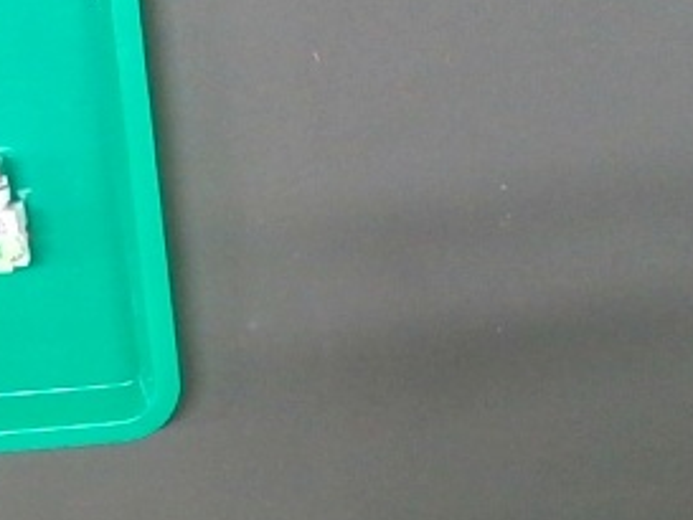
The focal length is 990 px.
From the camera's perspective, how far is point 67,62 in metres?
0.528

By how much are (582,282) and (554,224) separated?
0.134ft

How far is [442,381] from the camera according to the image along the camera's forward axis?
61.1cm

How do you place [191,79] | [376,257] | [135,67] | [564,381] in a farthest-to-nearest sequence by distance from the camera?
1. [564,381]
2. [376,257]
3. [191,79]
4. [135,67]

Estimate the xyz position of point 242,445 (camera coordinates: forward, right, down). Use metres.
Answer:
(0.606, -0.065, 0.115)

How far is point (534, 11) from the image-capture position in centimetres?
55.6

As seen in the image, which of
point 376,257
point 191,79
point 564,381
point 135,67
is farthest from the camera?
point 564,381

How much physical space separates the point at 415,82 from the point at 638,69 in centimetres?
12.4

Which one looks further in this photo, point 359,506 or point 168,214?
point 359,506

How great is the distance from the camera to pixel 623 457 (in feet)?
2.102

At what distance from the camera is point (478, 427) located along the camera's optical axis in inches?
24.52

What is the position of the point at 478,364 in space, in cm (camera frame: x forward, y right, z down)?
(61.1, 7.8, 6.3)

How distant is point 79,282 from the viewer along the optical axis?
0.564m

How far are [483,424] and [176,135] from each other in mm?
259

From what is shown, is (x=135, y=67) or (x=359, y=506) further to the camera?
(x=359, y=506)

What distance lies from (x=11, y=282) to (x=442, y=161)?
10.23 inches

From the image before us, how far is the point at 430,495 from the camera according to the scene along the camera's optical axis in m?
0.632

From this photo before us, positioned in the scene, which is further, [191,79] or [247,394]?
[247,394]

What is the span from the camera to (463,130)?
0.569 meters

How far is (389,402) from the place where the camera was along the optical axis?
610mm

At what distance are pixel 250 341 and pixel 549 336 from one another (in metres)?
0.180

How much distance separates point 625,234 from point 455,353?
120 mm

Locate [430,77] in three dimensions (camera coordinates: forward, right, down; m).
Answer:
(0.558, 0.045, -0.102)
